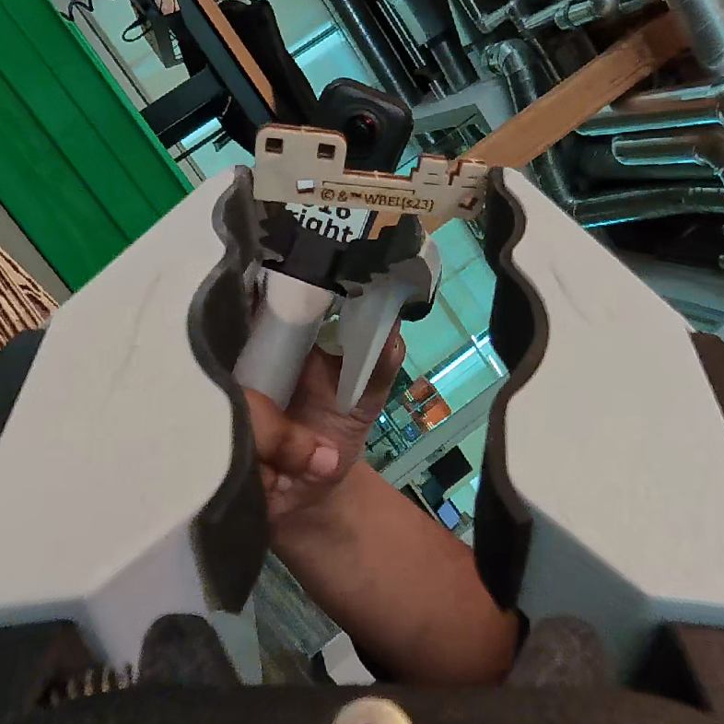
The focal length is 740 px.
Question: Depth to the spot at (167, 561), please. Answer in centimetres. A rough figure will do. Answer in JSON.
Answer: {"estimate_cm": 7}

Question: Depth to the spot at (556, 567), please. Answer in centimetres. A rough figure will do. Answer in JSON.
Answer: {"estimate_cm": 7}

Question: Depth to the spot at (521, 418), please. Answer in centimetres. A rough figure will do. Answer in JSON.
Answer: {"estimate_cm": 8}

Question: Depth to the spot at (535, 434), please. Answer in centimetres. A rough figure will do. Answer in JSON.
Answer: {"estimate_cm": 8}

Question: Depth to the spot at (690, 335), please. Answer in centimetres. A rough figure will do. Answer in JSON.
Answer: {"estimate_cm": 9}

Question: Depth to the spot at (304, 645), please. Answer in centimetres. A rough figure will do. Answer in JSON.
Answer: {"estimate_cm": 321}

